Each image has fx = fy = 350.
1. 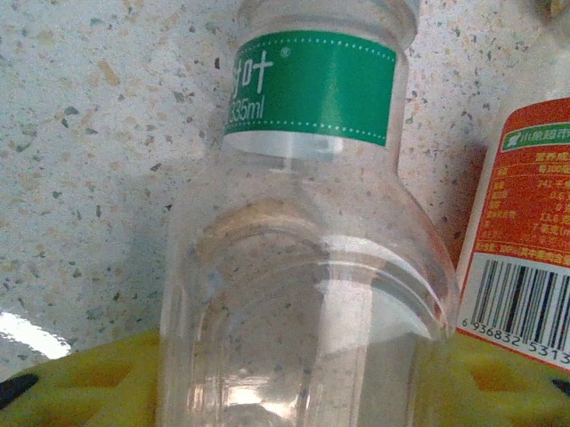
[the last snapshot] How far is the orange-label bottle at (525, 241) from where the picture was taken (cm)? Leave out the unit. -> 9.8
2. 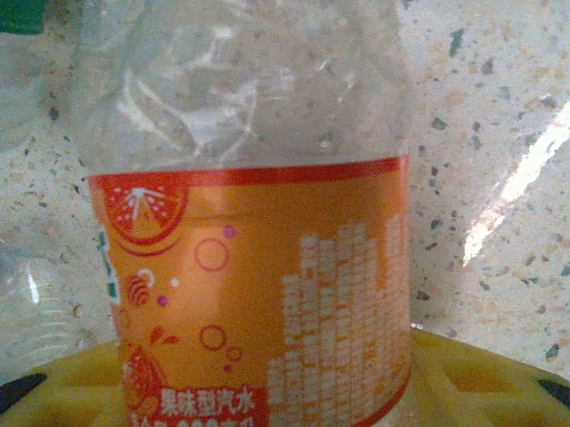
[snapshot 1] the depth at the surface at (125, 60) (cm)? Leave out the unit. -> 9.8
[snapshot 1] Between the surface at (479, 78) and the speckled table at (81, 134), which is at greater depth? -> surface at (479, 78)
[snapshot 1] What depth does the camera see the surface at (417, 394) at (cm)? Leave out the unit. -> 7.3
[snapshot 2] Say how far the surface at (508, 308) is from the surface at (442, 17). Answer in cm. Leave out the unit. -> 7.3
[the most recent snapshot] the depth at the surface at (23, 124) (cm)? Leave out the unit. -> 10.2
